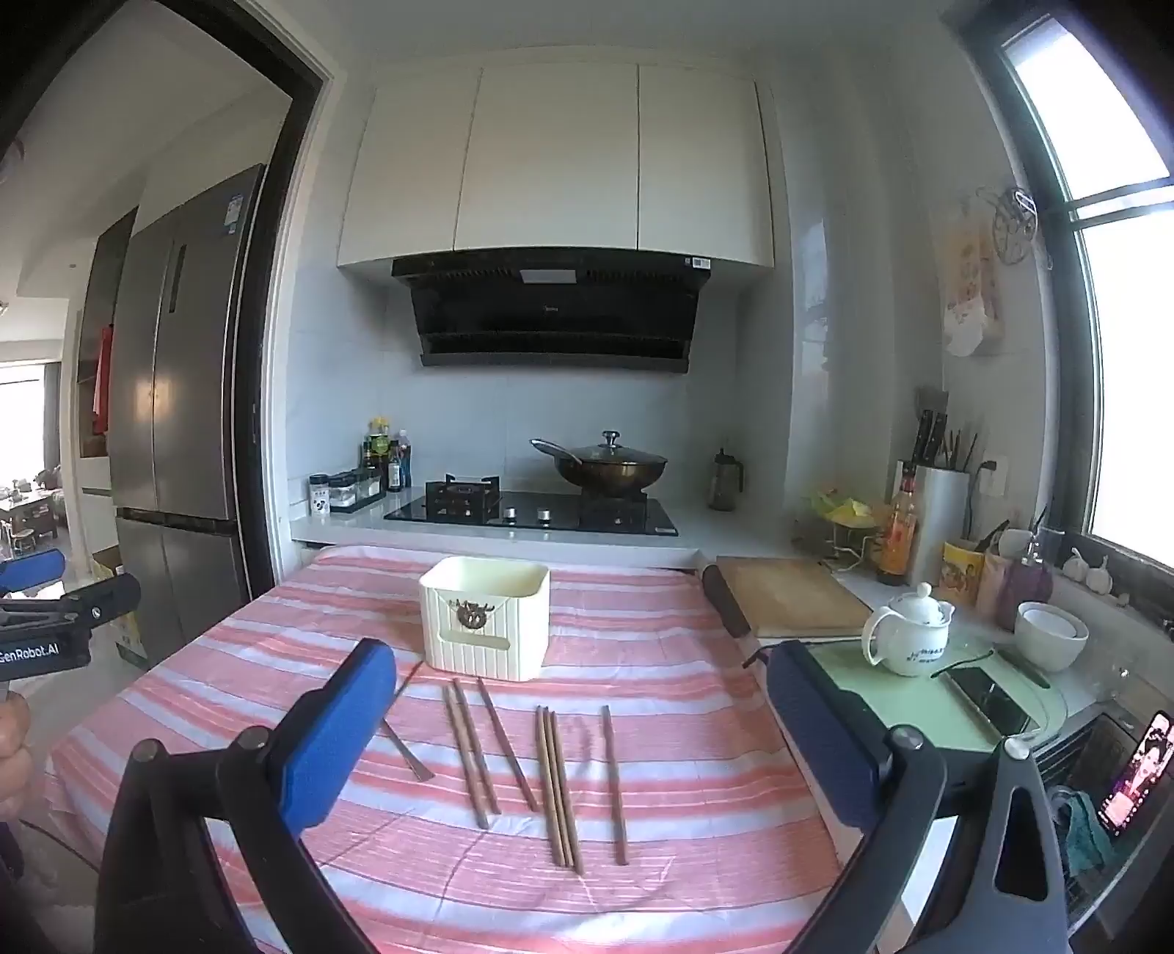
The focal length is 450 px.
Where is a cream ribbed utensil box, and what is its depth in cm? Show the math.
Location: (486, 610)
Edges: (422, 614), (548, 622)
Size in the image = sqrt((548 - 422)**2 + (622 - 614)**2) = 126 px
Real size ~ 16.7 cm
Depth = focal length * real size / size in the image = 450 * 16.7 / 126 = 59.6 cm
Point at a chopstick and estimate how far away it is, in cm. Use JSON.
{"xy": [486, 697], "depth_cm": 51.8}
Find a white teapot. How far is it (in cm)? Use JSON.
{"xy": [907, 634], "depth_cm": 40.7}
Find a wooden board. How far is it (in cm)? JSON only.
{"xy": [784, 597], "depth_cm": 66.5}
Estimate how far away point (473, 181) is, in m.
1.01
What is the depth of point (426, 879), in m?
0.25
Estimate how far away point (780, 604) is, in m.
0.64
